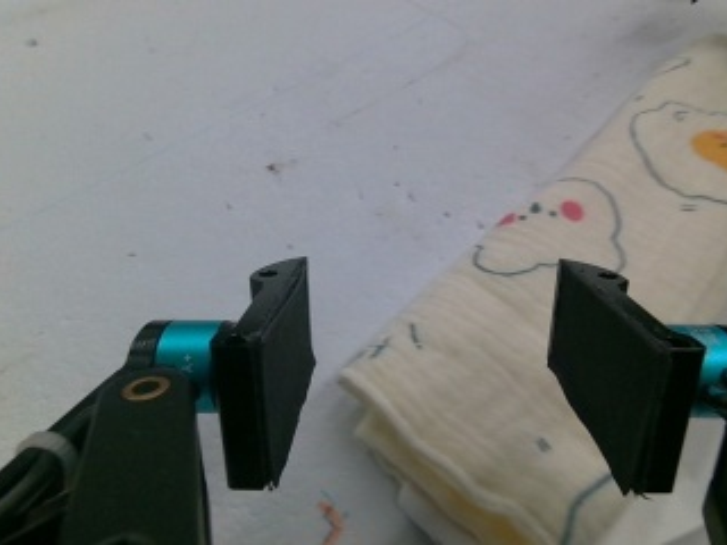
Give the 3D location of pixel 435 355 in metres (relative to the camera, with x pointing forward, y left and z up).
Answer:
(0.138, -0.020, -0.023)

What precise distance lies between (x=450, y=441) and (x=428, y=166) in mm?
127

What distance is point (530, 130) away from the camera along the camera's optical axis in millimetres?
236

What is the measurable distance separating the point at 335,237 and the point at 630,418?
0.426 ft

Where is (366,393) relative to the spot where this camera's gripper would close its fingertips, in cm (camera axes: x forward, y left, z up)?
(1.8, 1.3, -2.5)

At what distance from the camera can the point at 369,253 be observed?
0.600 feet

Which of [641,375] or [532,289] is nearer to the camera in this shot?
[641,375]

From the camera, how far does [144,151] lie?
0.687ft

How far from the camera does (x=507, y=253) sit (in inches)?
6.37

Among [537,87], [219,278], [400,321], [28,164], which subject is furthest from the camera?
[537,87]

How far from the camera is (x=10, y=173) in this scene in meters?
0.197

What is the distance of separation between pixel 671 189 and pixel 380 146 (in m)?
0.119

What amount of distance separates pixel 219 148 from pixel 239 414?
16.4cm

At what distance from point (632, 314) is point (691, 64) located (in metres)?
0.234

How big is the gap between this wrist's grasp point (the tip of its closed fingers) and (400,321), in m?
0.033

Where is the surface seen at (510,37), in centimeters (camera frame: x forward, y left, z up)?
(29.2, -8.8, 14.1)

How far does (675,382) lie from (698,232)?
0.434ft

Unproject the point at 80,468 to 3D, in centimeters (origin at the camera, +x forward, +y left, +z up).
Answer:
(5.5, 3.1, -2.1)

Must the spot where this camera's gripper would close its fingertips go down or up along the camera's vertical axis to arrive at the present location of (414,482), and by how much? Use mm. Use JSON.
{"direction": "down", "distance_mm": 49}

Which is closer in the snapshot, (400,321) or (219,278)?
(400,321)

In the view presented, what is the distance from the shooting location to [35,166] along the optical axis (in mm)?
200

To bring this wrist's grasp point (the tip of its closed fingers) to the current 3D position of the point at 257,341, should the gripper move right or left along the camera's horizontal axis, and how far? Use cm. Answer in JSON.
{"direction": "left", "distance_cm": 3.0}

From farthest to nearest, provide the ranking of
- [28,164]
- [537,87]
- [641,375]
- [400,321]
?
[537,87], [28,164], [400,321], [641,375]

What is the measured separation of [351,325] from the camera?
0.536 feet

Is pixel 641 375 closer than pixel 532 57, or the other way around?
pixel 641 375

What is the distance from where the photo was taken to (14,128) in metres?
0.214

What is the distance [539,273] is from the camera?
157mm
